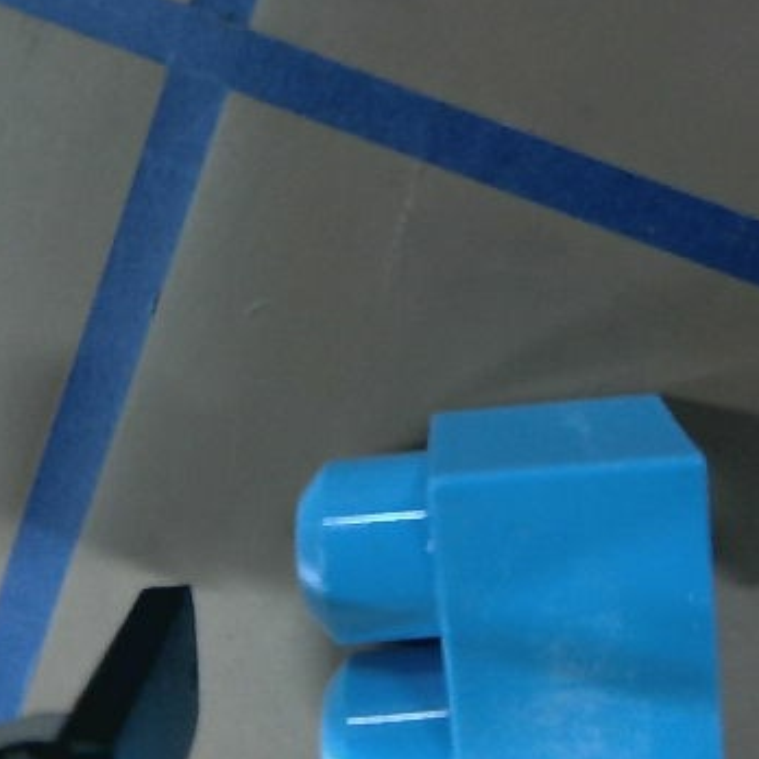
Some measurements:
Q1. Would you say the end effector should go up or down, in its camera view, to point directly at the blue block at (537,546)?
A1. up

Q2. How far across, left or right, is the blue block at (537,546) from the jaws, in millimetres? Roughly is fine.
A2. right 2 millimetres

